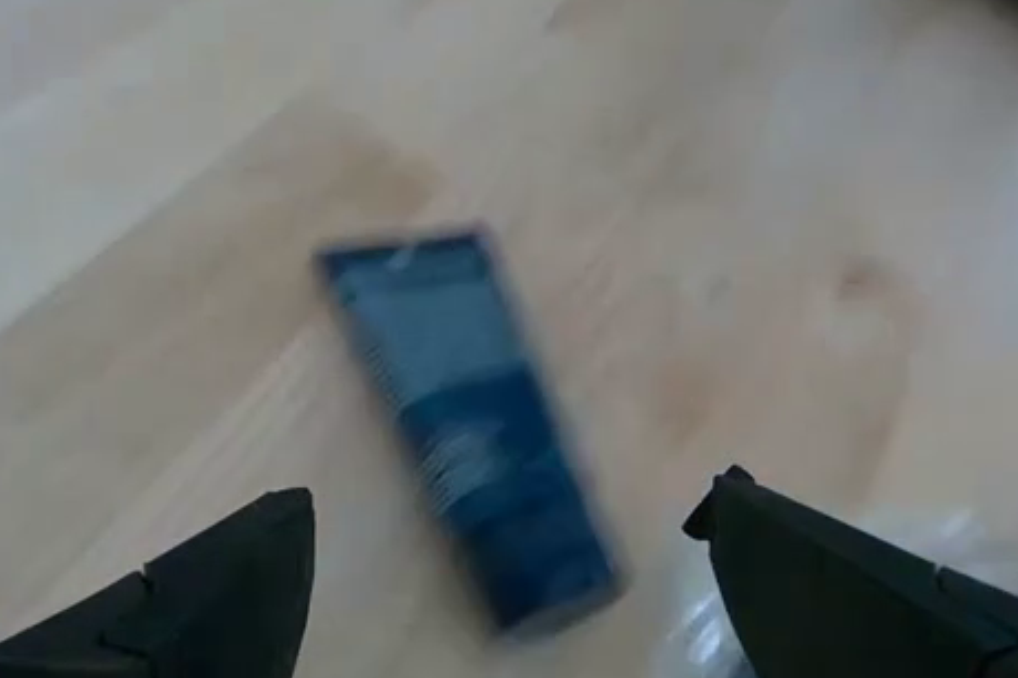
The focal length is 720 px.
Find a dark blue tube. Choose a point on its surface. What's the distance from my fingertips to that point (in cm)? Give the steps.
Where the fingertips would meet: at (508, 503), depth ≈ 11.0 cm
Dark blue tube: at (432, 326), depth ≈ 16.0 cm
Ahead = object depth - fingertip depth = 16.0 - 11.0 = 5.0 cm
Right of the fingertips ≈ -1.2 cm
Down from the fingertips ≈ -3.0 cm
Distance = √(ahead² + right² + down²) = √(5.0² + (-1.2)² + (-3.0)²) = 6.0 cm
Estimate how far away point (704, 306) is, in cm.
19.9
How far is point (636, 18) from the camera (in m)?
0.25
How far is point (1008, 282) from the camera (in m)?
0.23
